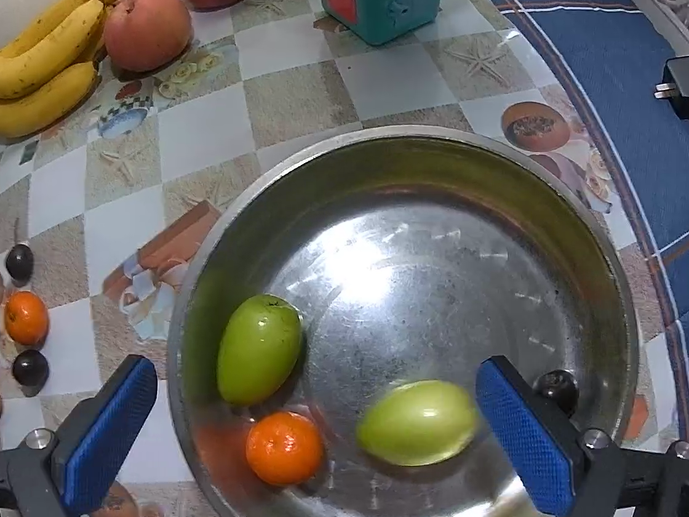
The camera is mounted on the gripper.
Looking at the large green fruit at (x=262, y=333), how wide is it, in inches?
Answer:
About 1.4 in.
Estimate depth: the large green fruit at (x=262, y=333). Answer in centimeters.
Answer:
About 16.5 cm.
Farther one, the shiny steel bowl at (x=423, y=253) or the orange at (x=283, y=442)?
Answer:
The shiny steel bowl.
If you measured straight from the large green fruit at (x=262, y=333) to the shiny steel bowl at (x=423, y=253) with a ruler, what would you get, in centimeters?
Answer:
About 9.5 cm.
